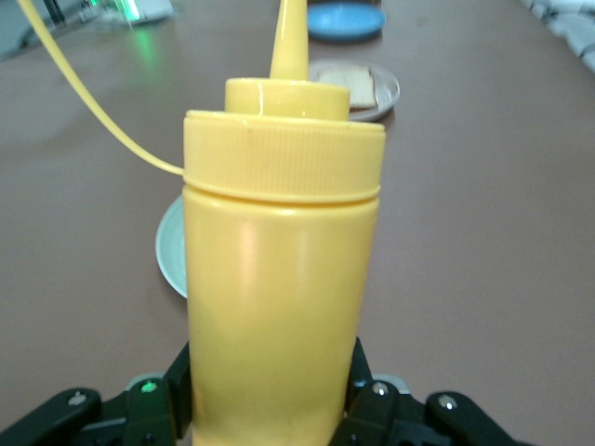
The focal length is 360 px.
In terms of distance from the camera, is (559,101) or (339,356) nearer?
(339,356)

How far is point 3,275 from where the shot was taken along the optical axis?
13.64 inches

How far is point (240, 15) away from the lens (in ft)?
3.07

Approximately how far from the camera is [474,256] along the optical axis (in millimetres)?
347

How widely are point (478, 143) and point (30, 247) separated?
0.55m

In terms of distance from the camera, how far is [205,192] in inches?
3.35

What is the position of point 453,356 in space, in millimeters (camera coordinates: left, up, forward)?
(-119, -103, 278)

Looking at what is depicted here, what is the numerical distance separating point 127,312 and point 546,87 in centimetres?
70.4

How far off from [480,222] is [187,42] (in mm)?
735

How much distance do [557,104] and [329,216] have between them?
25.39 inches

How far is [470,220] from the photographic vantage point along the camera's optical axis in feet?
1.25

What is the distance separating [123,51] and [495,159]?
2.500 ft

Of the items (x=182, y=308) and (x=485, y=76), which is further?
(x=485, y=76)

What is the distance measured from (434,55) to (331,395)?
763mm

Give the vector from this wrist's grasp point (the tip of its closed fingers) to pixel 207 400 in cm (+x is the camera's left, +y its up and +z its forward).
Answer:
(1.7, 0.7, -5.6)

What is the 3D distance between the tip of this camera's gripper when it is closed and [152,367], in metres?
0.16

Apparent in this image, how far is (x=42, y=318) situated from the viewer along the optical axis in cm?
31.2

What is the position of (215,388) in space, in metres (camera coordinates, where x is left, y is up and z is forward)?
(0.024, -0.047, 0.102)

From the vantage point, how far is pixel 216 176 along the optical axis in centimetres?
8.1

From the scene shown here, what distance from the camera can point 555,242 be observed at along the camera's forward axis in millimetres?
356

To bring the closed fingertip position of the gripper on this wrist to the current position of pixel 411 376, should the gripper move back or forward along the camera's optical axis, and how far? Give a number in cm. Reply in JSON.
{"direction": "forward", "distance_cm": 10.4}

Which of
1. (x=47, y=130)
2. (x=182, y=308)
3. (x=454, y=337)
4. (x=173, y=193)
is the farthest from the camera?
(x=47, y=130)

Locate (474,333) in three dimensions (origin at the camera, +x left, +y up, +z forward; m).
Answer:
(-0.142, -0.088, 0.291)

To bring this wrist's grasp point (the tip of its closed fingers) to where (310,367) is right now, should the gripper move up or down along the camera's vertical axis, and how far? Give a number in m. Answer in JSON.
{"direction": "up", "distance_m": 0.021}

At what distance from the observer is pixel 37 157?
490 millimetres

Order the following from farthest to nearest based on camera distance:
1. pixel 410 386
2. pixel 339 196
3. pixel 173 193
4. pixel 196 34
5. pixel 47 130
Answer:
pixel 196 34
pixel 47 130
pixel 173 193
pixel 410 386
pixel 339 196

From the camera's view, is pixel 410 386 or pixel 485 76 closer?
pixel 410 386
